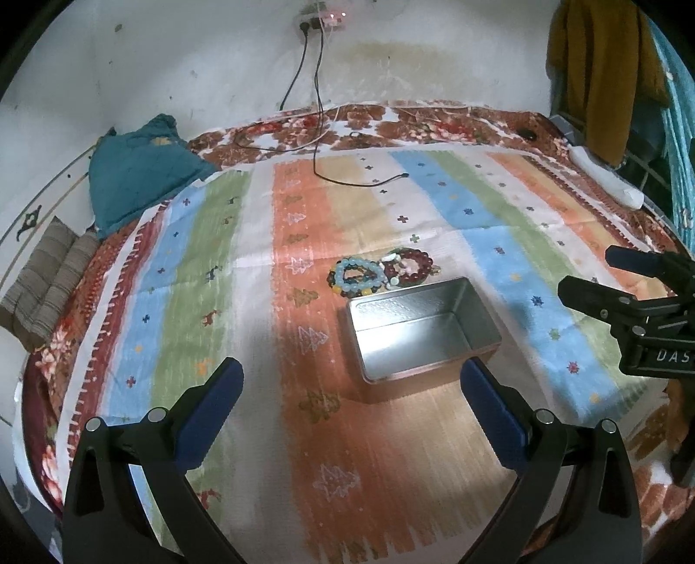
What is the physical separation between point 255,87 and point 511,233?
984 mm

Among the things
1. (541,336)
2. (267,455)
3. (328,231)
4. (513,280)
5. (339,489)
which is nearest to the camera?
(339,489)

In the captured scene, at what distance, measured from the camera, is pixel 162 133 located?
71.0 cm

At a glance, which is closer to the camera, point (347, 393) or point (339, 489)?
point (339, 489)

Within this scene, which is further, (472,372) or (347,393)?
(347,393)

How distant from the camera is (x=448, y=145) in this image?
749 millimetres

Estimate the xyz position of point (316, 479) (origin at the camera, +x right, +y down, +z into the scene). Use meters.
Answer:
(-0.034, 0.180, 0.201)

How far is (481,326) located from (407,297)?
0.290ft

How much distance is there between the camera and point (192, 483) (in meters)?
0.183

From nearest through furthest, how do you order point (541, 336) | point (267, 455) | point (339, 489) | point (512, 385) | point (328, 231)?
point (339, 489), point (267, 455), point (512, 385), point (541, 336), point (328, 231)

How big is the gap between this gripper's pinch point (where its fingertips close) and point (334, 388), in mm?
157

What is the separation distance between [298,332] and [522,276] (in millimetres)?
351

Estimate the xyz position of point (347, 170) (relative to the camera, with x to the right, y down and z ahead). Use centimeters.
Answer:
(-1.1, -28.3, 60.7)

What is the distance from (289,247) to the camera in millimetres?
425

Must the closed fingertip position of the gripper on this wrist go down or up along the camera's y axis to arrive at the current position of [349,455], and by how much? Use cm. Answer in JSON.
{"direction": "down", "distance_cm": 12.7}

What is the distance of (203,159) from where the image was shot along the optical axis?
683mm

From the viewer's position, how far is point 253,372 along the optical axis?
27.8 centimetres

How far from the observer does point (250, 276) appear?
38.2cm

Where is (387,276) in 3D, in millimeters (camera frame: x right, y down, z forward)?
(50, -15, 380)

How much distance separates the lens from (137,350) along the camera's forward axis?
0.963ft

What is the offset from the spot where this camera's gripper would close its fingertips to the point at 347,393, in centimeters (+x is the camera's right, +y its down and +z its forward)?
(-0.5, 7.7, 13.5)

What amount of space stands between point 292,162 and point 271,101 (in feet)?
1.443

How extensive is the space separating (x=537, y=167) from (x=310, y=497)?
103.9 cm

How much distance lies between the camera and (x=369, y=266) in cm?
39.3

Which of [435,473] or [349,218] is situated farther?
[349,218]

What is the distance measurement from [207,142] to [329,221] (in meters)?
0.712

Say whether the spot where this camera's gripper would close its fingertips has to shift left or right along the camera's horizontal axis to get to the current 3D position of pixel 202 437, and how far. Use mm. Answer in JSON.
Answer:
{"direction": "left", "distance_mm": 50}
